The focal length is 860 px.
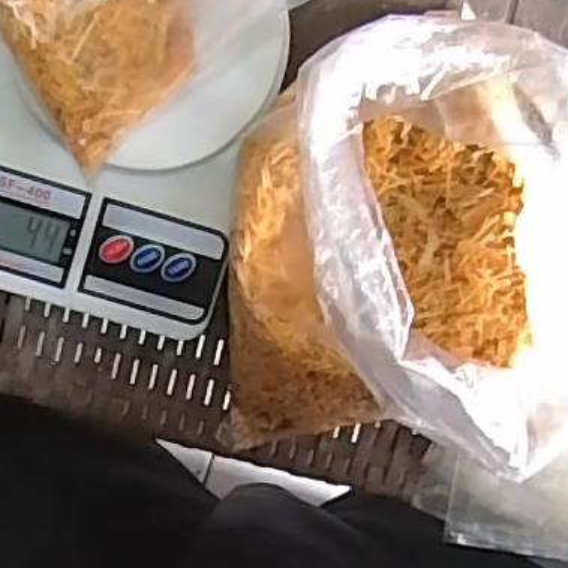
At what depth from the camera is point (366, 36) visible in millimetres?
294

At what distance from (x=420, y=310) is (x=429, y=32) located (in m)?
0.123

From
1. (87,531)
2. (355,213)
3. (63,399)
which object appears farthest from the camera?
(87,531)

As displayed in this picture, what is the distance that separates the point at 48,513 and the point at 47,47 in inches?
9.74

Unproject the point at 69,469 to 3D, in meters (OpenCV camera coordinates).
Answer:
(-0.116, 0.101, 0.465)

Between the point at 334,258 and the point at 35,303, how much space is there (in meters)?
0.167

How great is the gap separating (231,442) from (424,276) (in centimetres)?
12.0

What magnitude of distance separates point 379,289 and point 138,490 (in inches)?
9.61

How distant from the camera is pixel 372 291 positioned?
0.291 metres

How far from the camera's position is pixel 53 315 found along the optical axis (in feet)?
1.295

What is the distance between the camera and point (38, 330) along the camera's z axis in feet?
1.294

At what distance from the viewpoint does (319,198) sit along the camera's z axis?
289 mm

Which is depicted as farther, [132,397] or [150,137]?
[132,397]

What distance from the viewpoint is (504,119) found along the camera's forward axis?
0.371m

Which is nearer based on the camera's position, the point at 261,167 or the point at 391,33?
the point at 391,33

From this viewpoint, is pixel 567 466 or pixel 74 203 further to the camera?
pixel 567 466

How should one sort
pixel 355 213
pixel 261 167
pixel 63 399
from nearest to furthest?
pixel 355 213, pixel 261 167, pixel 63 399

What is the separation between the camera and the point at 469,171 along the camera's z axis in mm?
392

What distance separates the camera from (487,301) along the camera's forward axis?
37.6 cm

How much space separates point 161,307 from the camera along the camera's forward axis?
15.34 inches

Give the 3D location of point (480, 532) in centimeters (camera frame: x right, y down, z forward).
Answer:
(9.2, 11.7, 42.8)

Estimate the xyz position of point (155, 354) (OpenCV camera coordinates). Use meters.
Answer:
(-0.061, 0.033, 0.406)

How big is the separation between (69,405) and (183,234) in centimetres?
9.8
